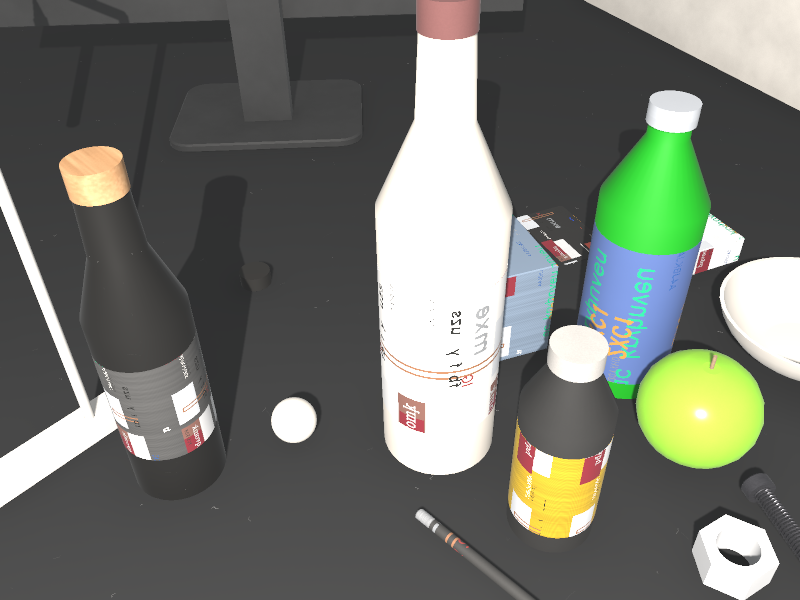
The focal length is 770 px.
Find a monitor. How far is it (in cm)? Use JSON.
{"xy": [257, 66], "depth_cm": 86.8}
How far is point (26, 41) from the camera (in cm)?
115.0
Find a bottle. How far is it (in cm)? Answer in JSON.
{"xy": [142, 335], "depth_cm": 41.7}
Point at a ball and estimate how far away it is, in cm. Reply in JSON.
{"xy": [294, 420], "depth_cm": 51.9}
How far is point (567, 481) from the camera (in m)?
0.425
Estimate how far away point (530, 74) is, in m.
1.027
